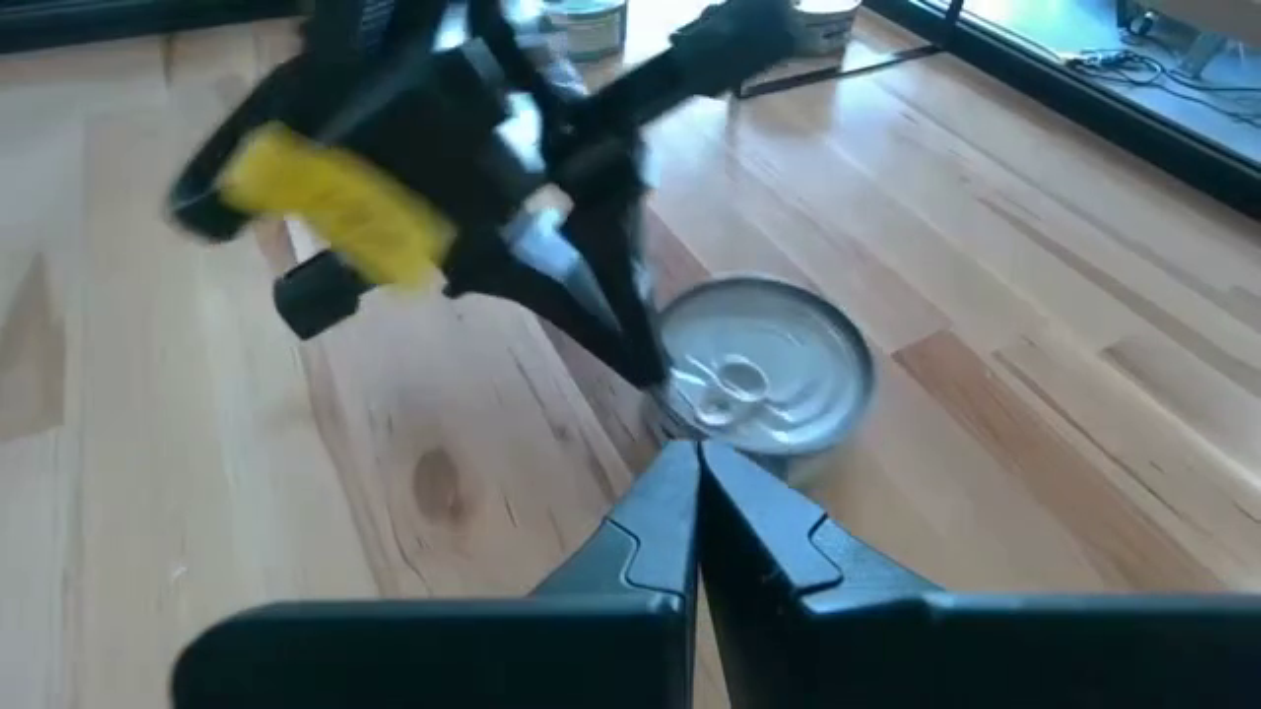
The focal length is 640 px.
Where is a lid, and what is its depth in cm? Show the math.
Pixel: (769, 386)
Edge pixels: (673, 362), (872, 368)
Size in pixels = √((872 − 673)² + (368 − 362)²) = 199 px
True size ≈ 8.0 cm
Depth = focal length × true size / size in pixels = 640 × 8.0 / 199 = 25.7 cm
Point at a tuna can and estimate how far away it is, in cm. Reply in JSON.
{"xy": [834, 28], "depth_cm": 47.5}
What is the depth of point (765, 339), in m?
0.266
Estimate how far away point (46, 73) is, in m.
0.407
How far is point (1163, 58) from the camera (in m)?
0.466
